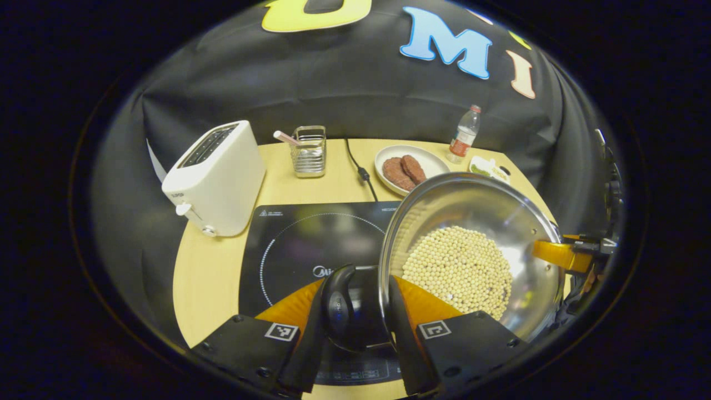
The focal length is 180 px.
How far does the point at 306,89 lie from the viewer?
353 mm

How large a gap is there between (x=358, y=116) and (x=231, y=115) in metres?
0.37

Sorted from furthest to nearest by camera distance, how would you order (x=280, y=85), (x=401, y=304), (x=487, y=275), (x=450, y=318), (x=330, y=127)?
1. (x=330, y=127)
2. (x=280, y=85)
3. (x=487, y=275)
4. (x=401, y=304)
5. (x=450, y=318)

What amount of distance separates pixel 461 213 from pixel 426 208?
67 millimetres

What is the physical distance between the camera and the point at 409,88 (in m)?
0.36

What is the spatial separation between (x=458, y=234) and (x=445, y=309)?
14.5 centimetres

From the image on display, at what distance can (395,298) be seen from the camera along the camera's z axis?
10.1 centimetres

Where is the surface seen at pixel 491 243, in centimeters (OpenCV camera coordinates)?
(19.2, 6.7, 18.7)

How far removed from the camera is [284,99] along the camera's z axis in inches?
14.49

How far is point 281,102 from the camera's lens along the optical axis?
0.37 metres

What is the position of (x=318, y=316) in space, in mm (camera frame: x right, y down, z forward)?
(-22, 79, 84)

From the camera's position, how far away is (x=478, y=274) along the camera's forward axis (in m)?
0.16

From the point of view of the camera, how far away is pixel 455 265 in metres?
0.17

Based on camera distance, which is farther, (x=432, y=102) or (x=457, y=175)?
(x=432, y=102)

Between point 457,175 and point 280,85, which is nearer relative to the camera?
point 457,175

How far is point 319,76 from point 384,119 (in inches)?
8.90

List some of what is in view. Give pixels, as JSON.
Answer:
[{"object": "induction cooktop", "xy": [310, 244]}]

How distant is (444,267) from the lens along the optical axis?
6.66 inches
